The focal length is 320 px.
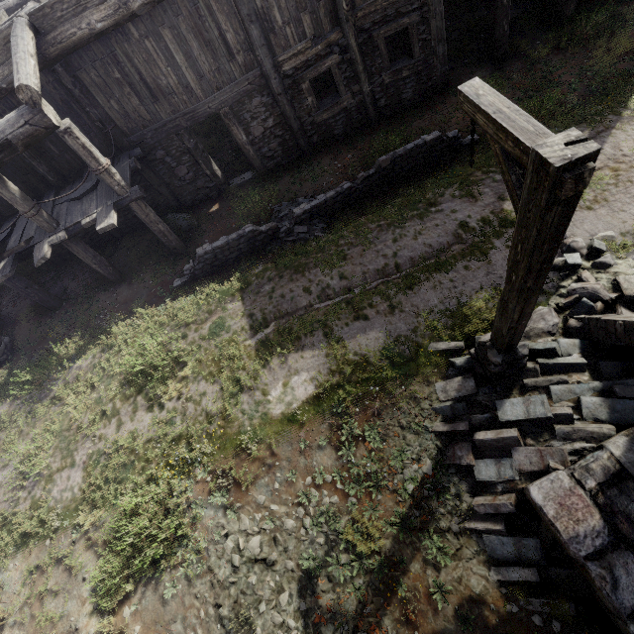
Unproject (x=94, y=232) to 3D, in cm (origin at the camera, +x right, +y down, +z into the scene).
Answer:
(-792, -302, 1129)

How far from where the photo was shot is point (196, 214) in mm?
11242

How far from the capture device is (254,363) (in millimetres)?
7441

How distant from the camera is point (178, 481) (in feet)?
21.9

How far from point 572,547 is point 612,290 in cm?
449

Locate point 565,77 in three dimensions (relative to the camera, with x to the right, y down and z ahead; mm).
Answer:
(7363, -7099, 9406)

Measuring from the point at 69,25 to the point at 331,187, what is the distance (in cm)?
724

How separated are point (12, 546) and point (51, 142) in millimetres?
10186

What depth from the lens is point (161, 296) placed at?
9.65 m

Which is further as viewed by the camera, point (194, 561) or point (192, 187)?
point (192, 187)

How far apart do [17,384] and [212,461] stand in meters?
6.67

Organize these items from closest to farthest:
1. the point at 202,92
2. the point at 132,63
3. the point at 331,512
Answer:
the point at 331,512 < the point at 132,63 < the point at 202,92

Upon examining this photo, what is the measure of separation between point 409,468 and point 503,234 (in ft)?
18.3

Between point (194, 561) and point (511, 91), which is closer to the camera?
point (194, 561)

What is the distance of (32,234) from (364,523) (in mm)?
11257

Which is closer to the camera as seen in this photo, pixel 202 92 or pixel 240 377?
pixel 240 377

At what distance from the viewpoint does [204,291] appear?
902 cm

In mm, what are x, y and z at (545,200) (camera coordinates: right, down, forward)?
(1719, -876, 2387)

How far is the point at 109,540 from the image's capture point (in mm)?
6465

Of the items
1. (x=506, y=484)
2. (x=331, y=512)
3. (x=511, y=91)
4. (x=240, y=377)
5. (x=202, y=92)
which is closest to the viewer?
(x=506, y=484)

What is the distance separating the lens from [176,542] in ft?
19.9

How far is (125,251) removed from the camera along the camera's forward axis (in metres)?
11.2

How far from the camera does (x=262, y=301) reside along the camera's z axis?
27.4ft
